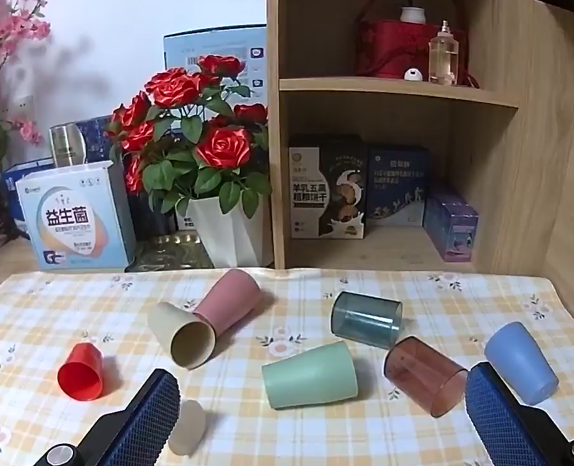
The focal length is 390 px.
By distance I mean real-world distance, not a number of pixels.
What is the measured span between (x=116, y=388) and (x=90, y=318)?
19.8 cm

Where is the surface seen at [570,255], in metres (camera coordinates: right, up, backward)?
(0.521, -0.028, -0.580)

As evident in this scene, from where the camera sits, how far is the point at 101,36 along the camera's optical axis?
34.58 inches

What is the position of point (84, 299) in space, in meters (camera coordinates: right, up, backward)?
(-0.394, -0.118, -0.672)

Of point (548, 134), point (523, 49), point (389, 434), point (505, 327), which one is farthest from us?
point (548, 134)

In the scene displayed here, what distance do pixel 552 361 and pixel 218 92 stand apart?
2.155 feet

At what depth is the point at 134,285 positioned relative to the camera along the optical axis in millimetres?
711

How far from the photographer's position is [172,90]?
531 millimetres

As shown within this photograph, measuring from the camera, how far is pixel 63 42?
88.2cm

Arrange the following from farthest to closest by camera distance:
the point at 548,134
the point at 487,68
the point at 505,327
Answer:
the point at 487,68, the point at 548,134, the point at 505,327

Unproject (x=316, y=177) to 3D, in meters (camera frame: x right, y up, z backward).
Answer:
(0.063, 0.122, -0.849)

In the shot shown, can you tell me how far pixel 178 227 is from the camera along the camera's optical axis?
0.984m

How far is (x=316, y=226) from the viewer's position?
900mm

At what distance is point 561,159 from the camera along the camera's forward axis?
58.0 centimetres

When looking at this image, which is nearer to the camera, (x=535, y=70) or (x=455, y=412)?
(x=455, y=412)

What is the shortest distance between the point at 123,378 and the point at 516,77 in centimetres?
78.7

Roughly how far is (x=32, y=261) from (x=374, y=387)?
0.918 metres

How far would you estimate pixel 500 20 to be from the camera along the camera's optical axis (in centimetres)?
57.4

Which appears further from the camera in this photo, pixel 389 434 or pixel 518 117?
pixel 518 117

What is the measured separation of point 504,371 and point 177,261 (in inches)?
26.88

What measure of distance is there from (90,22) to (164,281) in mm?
759

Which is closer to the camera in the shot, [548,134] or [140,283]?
[548,134]

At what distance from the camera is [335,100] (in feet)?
2.990
